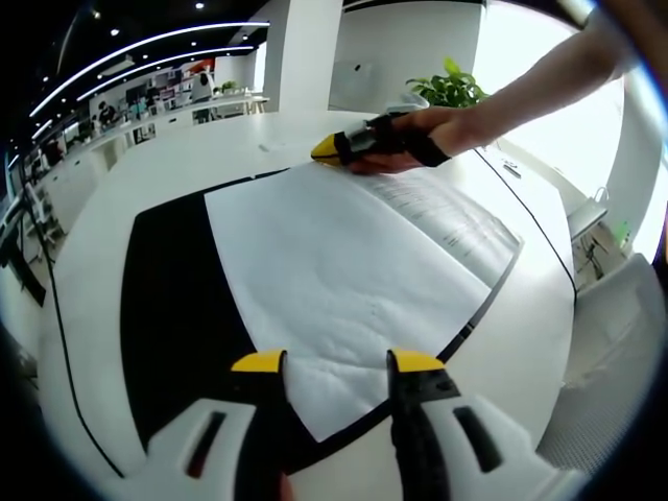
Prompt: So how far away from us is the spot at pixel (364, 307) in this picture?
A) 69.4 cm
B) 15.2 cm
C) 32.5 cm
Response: B)

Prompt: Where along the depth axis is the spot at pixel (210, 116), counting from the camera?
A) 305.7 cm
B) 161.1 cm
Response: A)

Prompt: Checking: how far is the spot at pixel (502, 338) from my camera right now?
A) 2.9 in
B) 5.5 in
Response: B)

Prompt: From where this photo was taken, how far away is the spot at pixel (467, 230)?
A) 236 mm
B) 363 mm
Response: A)

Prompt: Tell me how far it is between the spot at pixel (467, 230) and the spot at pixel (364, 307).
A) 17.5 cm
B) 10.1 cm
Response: A)

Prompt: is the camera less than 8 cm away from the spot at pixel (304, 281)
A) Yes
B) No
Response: B)

